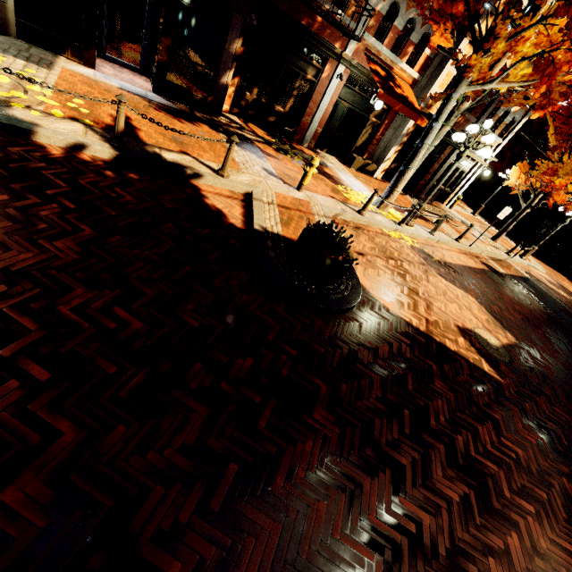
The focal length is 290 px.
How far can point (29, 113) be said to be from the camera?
4707 mm

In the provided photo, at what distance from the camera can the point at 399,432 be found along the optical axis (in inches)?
138

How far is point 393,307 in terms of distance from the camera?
5.77 m

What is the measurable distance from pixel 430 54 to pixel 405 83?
1278 millimetres

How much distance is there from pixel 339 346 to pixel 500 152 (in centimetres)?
4237

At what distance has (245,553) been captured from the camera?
6.81 ft

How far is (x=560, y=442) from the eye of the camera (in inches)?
194

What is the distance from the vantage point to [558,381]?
6.73 metres

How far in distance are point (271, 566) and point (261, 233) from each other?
4346mm

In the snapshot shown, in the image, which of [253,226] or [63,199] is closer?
[63,199]

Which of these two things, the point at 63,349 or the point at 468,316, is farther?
the point at 468,316

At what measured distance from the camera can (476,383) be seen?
5.08 metres

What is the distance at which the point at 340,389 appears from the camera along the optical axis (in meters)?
3.60

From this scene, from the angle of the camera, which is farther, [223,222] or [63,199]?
[223,222]

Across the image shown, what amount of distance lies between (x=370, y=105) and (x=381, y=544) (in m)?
14.6

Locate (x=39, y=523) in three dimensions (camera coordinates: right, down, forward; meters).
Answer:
(-1.51, 1.46, 1.75)

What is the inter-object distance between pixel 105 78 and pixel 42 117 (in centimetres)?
385

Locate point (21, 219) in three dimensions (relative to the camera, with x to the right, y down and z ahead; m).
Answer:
(-3.06, -0.77, 3.31)

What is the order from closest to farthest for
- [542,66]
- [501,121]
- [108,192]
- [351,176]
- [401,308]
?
[108,192] → [401,308] → [542,66] → [351,176] → [501,121]

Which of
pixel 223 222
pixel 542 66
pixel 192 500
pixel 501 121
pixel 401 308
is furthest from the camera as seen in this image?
pixel 501 121

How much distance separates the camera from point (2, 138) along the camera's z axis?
13.7 feet

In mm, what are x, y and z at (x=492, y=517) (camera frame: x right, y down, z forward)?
(2334, 2617, 3227)

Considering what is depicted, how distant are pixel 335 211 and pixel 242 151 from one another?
10.4 feet
